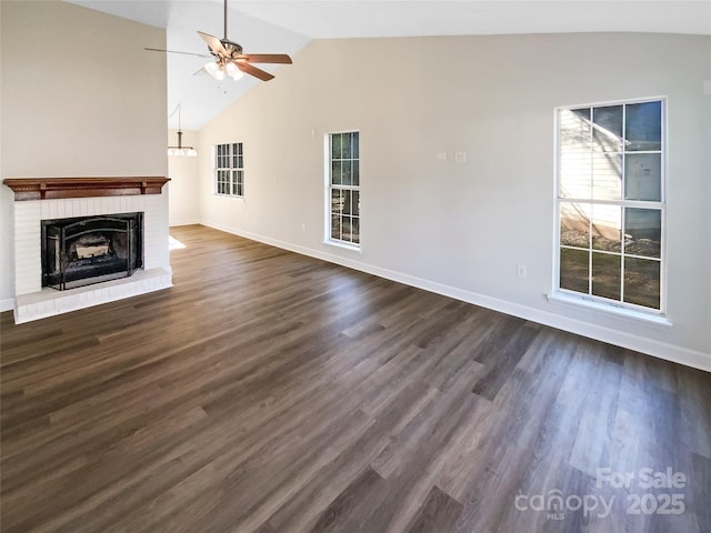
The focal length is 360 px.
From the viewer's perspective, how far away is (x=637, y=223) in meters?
3.19

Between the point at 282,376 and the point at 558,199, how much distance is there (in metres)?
3.06

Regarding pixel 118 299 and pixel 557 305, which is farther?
pixel 118 299

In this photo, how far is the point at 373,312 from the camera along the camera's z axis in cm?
398

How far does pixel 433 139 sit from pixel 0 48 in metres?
4.55

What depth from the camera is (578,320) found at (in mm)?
3508

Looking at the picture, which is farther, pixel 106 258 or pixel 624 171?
pixel 106 258

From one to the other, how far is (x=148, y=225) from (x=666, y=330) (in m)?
5.69

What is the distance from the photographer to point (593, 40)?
313 cm

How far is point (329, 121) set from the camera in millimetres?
5660

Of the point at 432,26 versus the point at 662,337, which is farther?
the point at 432,26

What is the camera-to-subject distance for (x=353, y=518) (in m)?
1.61

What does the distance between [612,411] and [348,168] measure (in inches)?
178

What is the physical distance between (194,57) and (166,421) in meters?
5.30

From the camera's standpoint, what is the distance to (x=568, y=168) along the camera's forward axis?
3516mm

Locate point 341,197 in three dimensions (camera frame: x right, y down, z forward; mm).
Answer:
(-226, -1131, 5918)

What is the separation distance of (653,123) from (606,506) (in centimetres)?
295

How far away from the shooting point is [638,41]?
115 inches

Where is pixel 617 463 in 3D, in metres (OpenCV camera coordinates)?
(1.39, 1.05, 1.93)

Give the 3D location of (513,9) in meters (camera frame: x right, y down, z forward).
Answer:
(1.26, -2.04, 2.88)

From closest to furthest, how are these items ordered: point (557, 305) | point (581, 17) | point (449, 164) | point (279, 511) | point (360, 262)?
point (279, 511) → point (581, 17) → point (557, 305) → point (449, 164) → point (360, 262)

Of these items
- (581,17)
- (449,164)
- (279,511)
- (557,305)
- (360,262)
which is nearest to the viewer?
(279,511)

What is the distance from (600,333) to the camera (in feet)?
11.1
